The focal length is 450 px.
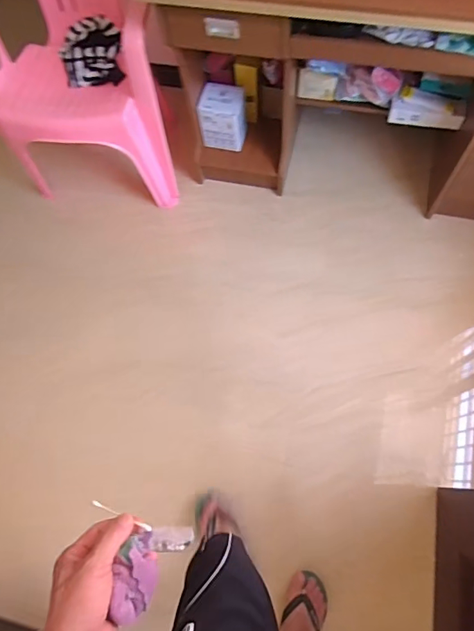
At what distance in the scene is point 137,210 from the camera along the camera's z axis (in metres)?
1.81

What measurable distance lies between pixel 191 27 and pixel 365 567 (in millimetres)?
1523

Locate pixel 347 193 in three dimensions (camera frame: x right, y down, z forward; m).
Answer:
(0.397, -0.439, 1.628)

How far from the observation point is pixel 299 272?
5.900 ft

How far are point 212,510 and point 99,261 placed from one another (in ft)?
3.73

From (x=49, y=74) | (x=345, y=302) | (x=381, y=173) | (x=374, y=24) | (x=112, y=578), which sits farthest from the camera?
(x=345, y=302)

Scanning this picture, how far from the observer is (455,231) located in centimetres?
151.2

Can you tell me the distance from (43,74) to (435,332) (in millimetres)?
1585

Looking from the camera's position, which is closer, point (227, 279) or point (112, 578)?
point (112, 578)

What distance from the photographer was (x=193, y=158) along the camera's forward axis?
5.238ft

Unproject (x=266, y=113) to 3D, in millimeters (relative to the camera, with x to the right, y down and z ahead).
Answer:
(101, -685, 1539)

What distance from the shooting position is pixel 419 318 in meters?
1.71

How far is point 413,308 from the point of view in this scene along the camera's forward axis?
1.71 meters

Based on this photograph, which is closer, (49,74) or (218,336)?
(49,74)

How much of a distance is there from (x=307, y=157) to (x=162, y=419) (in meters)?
1.15

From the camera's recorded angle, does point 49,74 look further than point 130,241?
No

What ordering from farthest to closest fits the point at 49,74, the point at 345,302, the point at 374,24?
the point at 345,302 → the point at 49,74 → the point at 374,24

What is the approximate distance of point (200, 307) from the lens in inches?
76.53

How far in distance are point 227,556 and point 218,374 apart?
3.752ft

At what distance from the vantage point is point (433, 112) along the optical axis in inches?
51.90

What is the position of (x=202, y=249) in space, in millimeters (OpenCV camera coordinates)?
(-143, -276, 1885)

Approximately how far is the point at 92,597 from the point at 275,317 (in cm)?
149.7

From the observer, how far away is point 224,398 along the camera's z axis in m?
1.84
